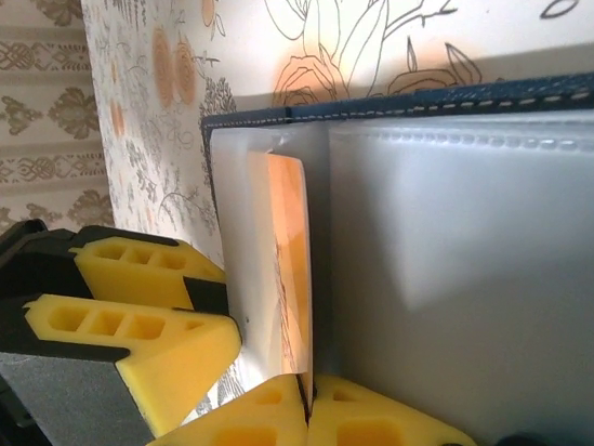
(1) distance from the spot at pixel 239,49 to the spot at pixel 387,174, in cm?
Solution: 8.3 centimetres
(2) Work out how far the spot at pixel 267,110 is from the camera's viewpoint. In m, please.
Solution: 0.121 metres
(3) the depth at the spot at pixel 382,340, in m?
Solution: 0.086 metres
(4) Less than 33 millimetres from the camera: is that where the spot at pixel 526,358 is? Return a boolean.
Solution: false
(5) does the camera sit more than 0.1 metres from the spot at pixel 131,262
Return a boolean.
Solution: true
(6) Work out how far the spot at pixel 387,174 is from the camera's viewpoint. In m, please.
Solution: 0.077 metres
